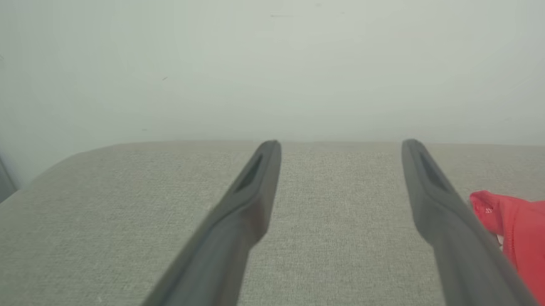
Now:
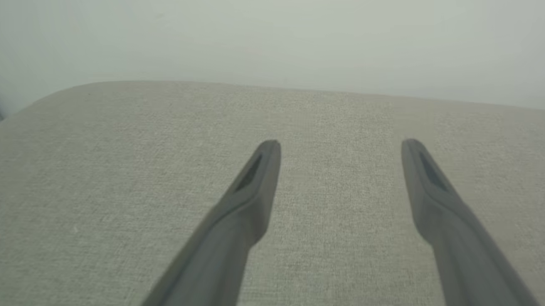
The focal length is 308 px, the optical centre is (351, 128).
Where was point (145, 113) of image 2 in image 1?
[156, 177]
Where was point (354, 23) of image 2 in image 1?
[346, 75]
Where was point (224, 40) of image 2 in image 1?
[225, 97]
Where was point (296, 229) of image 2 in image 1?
[301, 288]
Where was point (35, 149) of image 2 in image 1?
[55, 220]
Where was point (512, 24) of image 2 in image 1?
[493, 67]
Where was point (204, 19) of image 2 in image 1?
[206, 79]
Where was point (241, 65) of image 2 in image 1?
[241, 118]
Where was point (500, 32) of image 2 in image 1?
[482, 74]
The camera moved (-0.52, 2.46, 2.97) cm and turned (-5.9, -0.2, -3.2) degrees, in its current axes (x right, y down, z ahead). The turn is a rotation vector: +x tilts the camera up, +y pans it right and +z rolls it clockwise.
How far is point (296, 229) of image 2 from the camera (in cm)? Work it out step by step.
In image 1: (301, 288)
Lens distortion: small
Corrected for the turn = (301, 288) rotated by (5.9, 0.2, 3.2) degrees = (297, 247)
Parallax in y = 247 - 229 = 18 px
Pixels from centre = 247 - 128 = 119 px
Depth = (focal length * move down - pixels from centre * move ahead) / parallax = (308 * 2.46 - 119 * 2.97) / 18 = (757.68 - 353.43) / 18 = 404.25 / 18 = 22.5 cm
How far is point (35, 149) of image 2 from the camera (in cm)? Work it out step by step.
In image 1: (55, 220)
Lens distortion: too large to triangulate
Depth ≈ 26.9 cm
